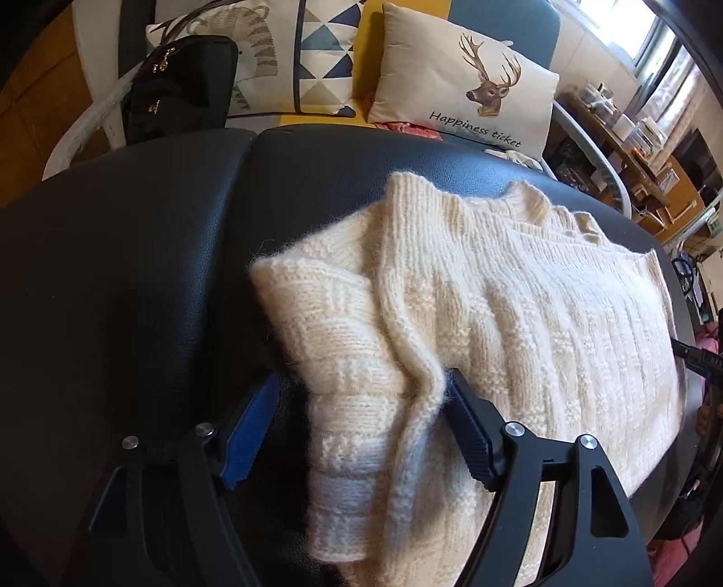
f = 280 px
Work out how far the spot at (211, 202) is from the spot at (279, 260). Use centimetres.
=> 10.3 cm
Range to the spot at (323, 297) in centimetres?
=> 10.9 cm
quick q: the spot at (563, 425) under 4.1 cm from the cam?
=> No
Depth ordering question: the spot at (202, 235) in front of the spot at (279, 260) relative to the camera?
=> No
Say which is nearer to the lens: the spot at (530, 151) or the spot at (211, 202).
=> The spot at (211, 202)
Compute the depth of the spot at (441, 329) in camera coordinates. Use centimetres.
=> 11.3 cm
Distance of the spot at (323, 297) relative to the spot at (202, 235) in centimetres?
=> 10.8 cm
